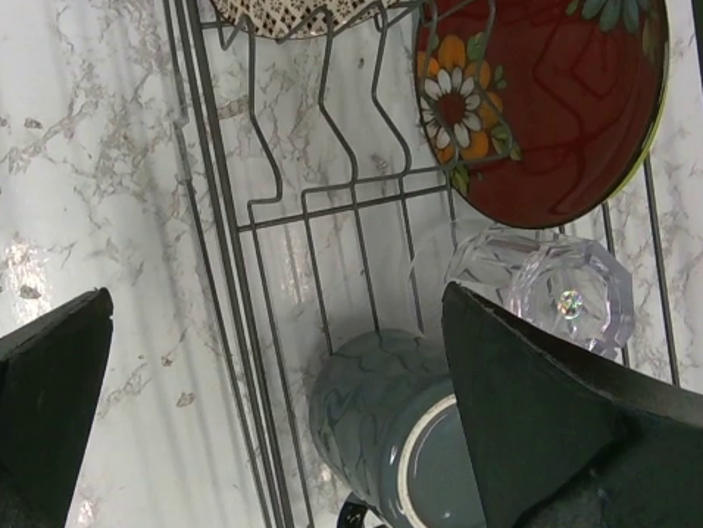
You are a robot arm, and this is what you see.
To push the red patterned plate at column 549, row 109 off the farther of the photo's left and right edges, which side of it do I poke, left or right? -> right
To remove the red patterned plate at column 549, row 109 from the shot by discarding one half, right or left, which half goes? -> right
